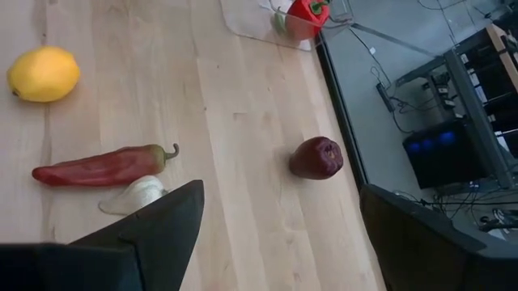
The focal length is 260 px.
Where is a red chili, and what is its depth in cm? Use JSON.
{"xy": [112, 169], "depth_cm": 28.0}
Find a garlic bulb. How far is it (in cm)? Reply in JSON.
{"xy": [144, 190], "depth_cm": 28.1}
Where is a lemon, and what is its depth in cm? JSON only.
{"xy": [44, 73], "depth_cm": 26.1}
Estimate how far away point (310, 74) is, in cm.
56.7
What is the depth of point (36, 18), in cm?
31.4
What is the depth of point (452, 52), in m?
2.294
